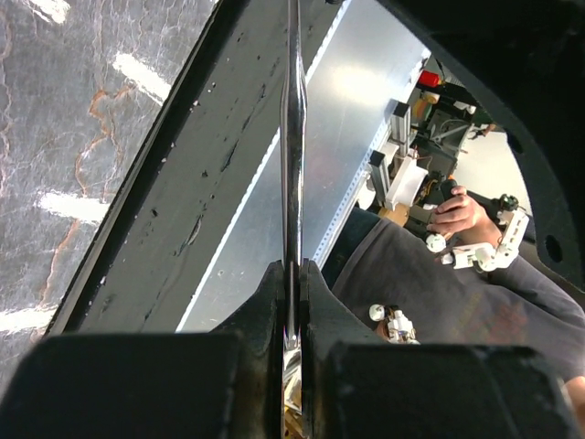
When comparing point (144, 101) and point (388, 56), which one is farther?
point (388, 56)

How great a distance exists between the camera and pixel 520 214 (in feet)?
2.494

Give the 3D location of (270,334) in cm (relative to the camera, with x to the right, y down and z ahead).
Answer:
(-0.6, 2.4, 7.5)

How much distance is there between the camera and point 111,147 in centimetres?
20.1

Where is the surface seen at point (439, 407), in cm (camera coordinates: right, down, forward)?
(1.2, 1.6, 3.0)

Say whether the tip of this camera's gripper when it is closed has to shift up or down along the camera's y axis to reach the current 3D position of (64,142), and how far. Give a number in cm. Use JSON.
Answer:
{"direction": "up", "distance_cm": 5.8}

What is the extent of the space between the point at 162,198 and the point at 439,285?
842 millimetres

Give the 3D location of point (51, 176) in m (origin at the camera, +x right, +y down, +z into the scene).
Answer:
(-0.124, -0.022, 0.178)

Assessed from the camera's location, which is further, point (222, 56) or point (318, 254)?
point (318, 254)

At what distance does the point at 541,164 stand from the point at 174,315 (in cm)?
31.8

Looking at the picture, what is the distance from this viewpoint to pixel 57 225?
19.2 cm

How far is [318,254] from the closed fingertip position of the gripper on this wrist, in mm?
557

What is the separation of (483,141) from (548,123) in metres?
5.327

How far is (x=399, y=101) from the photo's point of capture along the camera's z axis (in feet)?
2.366

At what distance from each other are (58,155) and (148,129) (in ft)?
0.181

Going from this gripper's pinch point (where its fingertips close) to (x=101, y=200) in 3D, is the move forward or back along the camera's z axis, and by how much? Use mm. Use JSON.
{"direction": "forward", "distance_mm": 61}

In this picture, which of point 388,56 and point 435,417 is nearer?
point 435,417

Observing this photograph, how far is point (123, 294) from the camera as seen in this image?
26.1 centimetres

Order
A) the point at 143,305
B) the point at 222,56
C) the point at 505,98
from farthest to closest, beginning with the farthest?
the point at 143,305, the point at 222,56, the point at 505,98

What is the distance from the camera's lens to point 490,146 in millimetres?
4665

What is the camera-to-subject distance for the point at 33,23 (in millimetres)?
144

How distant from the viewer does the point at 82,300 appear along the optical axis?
23.1 centimetres

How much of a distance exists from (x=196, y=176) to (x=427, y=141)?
4.823 metres

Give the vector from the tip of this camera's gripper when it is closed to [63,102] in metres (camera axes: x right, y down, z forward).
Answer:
(-0.109, -0.074, 0.018)

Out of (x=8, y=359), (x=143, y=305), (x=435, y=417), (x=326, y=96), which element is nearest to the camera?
(x=435, y=417)

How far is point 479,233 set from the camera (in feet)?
2.522

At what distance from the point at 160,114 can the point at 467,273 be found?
2.996 ft
